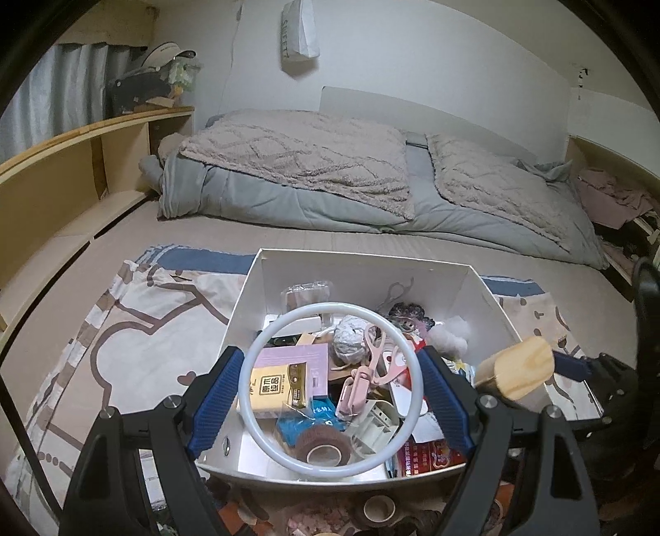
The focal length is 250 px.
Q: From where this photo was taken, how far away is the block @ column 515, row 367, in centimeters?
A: 13.2 cm.
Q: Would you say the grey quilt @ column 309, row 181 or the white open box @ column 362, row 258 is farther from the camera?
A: The grey quilt.
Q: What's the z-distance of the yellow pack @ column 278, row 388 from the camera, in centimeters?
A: 22.4 cm.
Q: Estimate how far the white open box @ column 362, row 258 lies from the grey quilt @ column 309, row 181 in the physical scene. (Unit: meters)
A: 0.404 m.
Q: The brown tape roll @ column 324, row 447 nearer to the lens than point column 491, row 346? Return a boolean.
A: True
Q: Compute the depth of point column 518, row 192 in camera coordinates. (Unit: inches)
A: 26.9 in.
